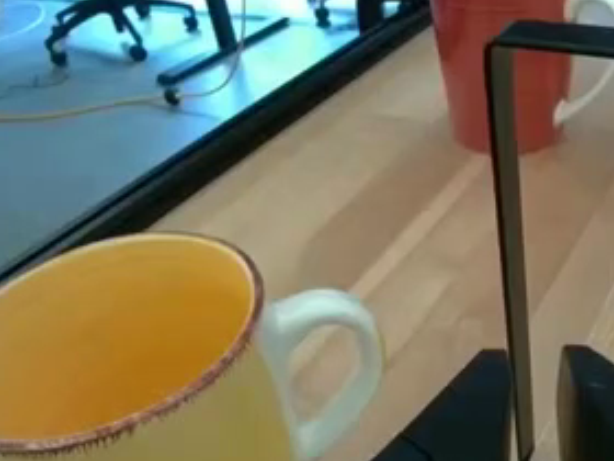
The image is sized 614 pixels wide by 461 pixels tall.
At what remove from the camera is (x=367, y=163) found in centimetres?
47.4

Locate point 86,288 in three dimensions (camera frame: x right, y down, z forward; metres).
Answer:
(-0.066, 0.018, 0.238)

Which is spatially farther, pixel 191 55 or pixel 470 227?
pixel 191 55

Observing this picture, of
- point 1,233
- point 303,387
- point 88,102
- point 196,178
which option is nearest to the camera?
point 303,387

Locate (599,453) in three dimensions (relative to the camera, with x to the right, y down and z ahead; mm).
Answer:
(34, 26, 77)

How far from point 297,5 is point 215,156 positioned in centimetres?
303.7

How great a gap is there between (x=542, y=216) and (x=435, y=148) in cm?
11.1

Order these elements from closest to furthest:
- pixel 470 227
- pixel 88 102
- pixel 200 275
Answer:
1. pixel 200 275
2. pixel 470 227
3. pixel 88 102

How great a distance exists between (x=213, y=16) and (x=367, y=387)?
9.679 feet

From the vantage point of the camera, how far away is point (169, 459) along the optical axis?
18.0 cm

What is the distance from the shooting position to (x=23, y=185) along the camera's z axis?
92.35 inches

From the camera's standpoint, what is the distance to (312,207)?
0.441 m

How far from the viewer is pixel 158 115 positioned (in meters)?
2.615

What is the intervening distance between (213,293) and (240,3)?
340.3cm

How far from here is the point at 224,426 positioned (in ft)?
0.616

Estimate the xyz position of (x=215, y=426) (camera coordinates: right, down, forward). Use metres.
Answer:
(-0.022, 0.049, 0.185)

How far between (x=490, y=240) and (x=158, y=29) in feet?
10.461

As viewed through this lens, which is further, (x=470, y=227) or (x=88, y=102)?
(x=88, y=102)

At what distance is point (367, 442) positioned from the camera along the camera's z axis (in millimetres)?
286

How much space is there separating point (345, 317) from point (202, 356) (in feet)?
0.152

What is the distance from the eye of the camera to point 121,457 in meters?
0.175

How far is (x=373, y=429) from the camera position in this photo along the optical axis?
290 millimetres
